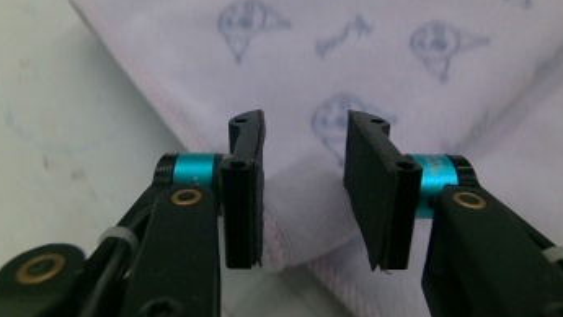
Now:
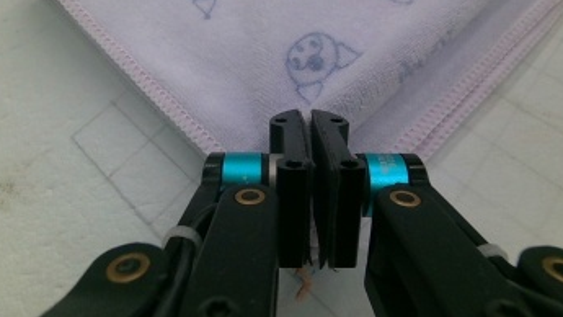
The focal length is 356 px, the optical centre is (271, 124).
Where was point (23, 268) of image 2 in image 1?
out of view
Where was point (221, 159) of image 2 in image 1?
on the gripper
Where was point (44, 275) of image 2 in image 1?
out of view
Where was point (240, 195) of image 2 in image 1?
on the gripper
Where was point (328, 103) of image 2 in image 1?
hidden
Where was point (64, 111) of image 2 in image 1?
hidden
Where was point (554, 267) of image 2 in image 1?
on the gripper
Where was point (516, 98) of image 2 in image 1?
out of view
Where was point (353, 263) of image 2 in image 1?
on the gripper
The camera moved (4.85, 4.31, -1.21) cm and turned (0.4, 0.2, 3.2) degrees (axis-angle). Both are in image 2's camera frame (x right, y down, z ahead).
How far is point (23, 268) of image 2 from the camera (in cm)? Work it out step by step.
In image 1: out of view, so can't triangulate
Depth ≈ 11.2 cm
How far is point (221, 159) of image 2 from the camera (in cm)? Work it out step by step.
In image 1: it moves with the camera, so can't triangulate
Depth ≈ 8.5 cm
